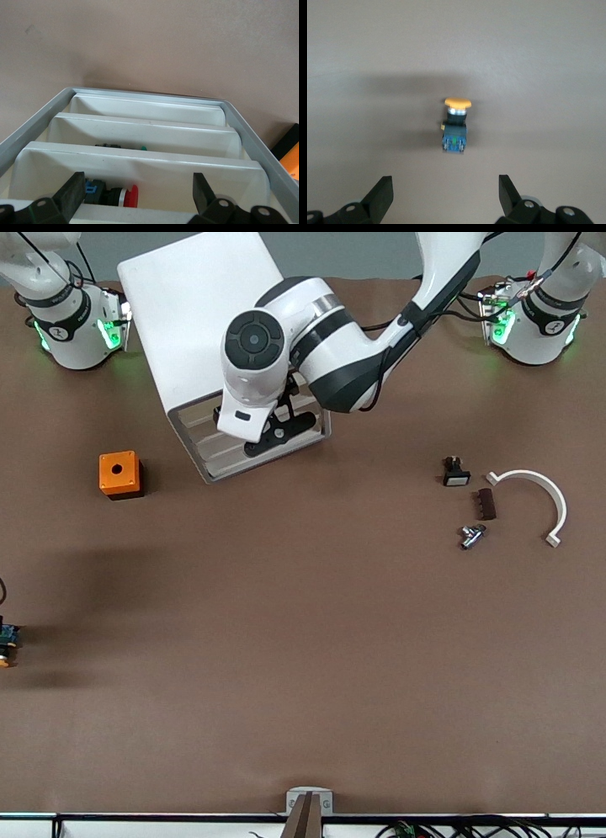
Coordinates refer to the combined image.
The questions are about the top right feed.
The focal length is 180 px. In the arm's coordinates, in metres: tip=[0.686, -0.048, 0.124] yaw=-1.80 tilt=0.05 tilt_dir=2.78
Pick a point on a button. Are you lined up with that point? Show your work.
Button: pixel (455, 124)
Going straight down, the gripper lands at: (450, 140)
Gap right in the image ~ 0.008 m
Gap up in the image ~ 0.022 m
Image right, in the arm's axes = (cos(yaw), sin(yaw)) = (cos(-1.80), sin(-1.80)) = (-0.227, -0.974)
Image up, in the arm's axes = (-sin(yaw), cos(yaw)) = (0.974, -0.227)
Move = gap right * image right + gap up * image up = 0.008 * (-0.227, -0.974) + 0.022 * (0.974, -0.227) = (0.020, -0.013) m
New position = tip + move = (0.686, -0.048) + (0.020, -0.013) = (0.706, -0.061) m
Length of the move = sqrt(0.020**2 + (-0.013)**2) = 0.024 m
Lined up (within 0.02 m)? 0.024 >= 0.02, so no
